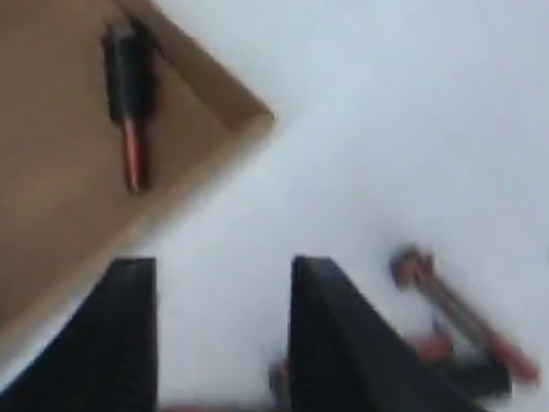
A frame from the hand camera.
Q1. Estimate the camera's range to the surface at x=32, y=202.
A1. Estimated at 11.8 in.

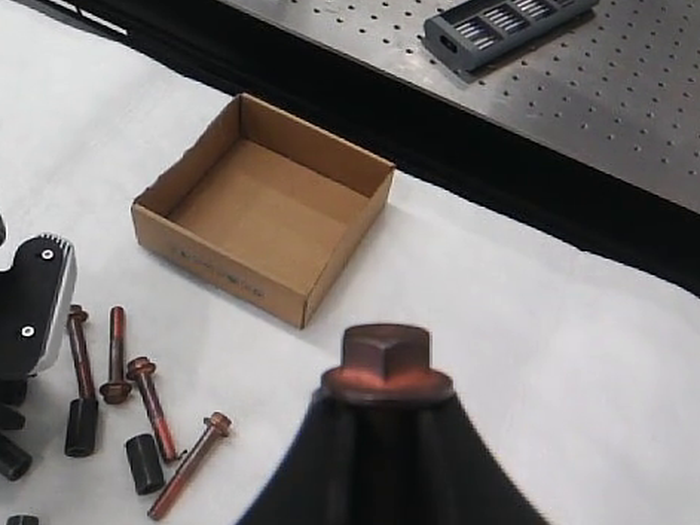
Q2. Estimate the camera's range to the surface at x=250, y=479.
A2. Estimated at 19.5 in.

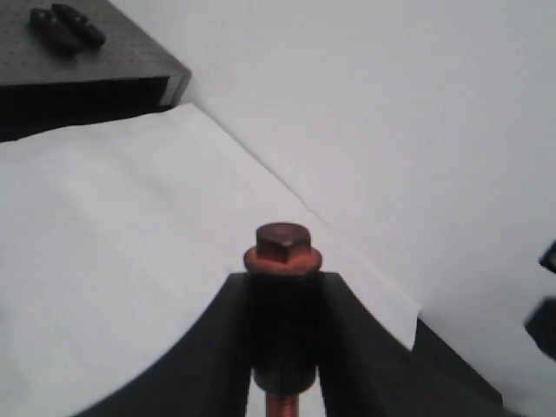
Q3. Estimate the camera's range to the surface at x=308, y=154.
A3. Estimated at 29.5 in.

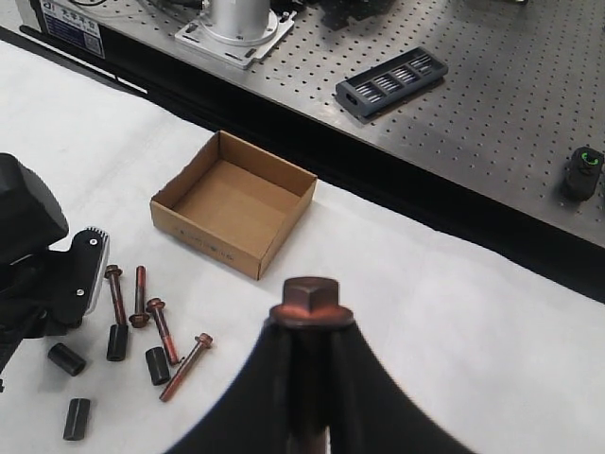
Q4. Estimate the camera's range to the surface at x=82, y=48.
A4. Estimated at 30.8 in.

